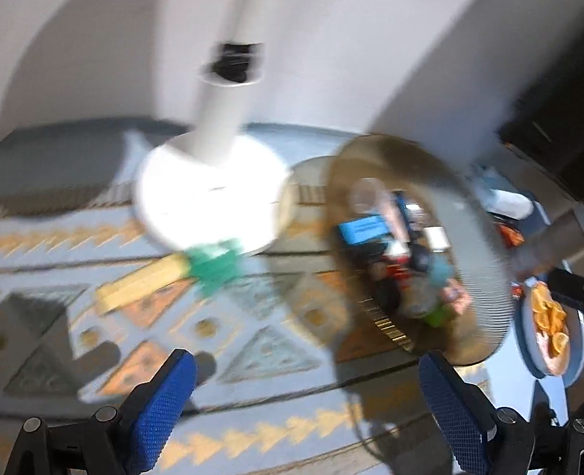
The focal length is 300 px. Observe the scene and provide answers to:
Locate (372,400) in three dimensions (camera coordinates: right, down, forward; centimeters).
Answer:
(7.4, 14.9, 23.6)

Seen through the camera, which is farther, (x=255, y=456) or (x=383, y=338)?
(x=383, y=338)

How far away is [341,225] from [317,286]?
6.5cm

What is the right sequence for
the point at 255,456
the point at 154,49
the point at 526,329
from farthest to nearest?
the point at 526,329, the point at 154,49, the point at 255,456

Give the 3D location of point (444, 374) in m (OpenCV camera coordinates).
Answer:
(0.052, 0.046, 0.083)

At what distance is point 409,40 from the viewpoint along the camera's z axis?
25.9cm

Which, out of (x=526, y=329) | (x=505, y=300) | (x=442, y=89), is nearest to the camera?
(x=505, y=300)

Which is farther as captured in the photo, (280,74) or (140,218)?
(280,74)

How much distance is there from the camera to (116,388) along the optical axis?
17.4cm

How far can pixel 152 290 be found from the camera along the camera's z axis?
0.713ft

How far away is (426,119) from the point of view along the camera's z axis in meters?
0.375

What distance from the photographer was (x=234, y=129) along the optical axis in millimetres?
254

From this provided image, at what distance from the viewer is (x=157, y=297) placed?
0.223 meters

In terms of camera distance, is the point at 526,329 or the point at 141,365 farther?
the point at 526,329

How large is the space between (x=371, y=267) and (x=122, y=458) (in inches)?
10.35

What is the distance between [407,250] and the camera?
1.012 ft

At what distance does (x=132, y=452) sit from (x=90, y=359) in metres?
0.170

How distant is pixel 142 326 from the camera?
0.206m

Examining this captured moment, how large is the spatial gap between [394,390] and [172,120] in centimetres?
37.6

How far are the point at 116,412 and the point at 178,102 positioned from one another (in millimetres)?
312

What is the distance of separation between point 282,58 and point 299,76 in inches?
1.23

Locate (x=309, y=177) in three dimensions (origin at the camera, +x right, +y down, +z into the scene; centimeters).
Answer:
(2.1, -7.2, 34.8)

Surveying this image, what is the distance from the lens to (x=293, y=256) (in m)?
0.286
